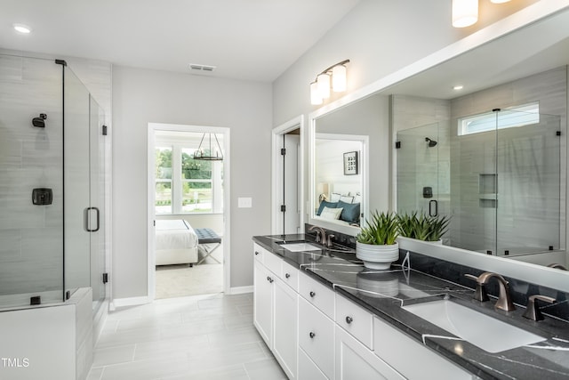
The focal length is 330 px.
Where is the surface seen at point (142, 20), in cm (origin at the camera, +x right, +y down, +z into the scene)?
(-119, -142, 279)

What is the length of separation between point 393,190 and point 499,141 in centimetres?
78

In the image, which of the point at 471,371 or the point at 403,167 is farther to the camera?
the point at 403,167

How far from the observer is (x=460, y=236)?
5.50 ft

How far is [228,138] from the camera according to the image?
14.1ft

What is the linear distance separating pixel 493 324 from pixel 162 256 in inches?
201

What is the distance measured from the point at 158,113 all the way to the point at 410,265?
330 cm

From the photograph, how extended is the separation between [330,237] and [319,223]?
44cm

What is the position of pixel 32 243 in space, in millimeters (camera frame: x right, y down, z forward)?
(-1998, 423, 2645)

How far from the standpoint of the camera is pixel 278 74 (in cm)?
412

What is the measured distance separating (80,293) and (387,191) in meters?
2.40

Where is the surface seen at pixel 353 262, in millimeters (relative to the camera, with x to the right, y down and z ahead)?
(443, 468, 2143)

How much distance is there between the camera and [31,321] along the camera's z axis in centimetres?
215

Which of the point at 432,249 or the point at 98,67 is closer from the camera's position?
the point at 432,249

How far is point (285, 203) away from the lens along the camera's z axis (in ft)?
14.4

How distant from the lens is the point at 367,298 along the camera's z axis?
4.65 ft

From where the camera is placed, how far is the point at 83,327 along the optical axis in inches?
95.8

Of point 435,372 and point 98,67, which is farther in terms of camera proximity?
point 98,67

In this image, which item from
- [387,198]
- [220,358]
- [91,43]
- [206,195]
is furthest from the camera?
[206,195]

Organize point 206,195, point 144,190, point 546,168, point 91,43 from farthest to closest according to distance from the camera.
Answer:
1. point 206,195
2. point 144,190
3. point 91,43
4. point 546,168

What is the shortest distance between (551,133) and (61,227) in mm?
3010

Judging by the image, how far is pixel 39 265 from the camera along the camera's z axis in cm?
260

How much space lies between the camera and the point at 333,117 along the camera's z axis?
9.42ft
